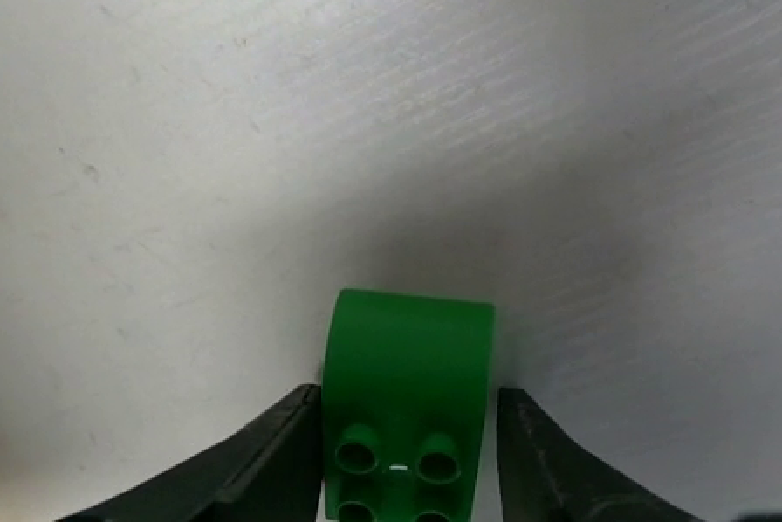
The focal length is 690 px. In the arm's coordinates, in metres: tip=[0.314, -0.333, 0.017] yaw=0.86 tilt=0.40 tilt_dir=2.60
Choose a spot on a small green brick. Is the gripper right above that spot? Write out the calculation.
Small green brick: pixel (405, 367)
Spot straight below the gripper: (409, 403)
Gap right in the picture ≈ 0.001 m
Gap up in the picture ≈ 0.018 m
Picture right, in the arm's axes = (cos(yaw), sin(yaw)) = (cos(0.86), sin(0.86)) = (0.652, 0.758)
Picture up, in the arm's axes = (-sin(yaw), cos(yaw)) = (-0.758, 0.652)
Move = gap right · picture right + gap up · picture up = 0.001 · (0.652, 0.758) + 0.018 · (-0.758, 0.652) = (-0.013, 0.012) m
New position = tip + move = (0.314, -0.333) + (-0.013, 0.012) = (0.301, -0.321) m
Length of the move = √((-0.013)² + 0.012²) = 0.018 m
Lined up (within 0.02 m)? 0.018 < 0.02, so yes
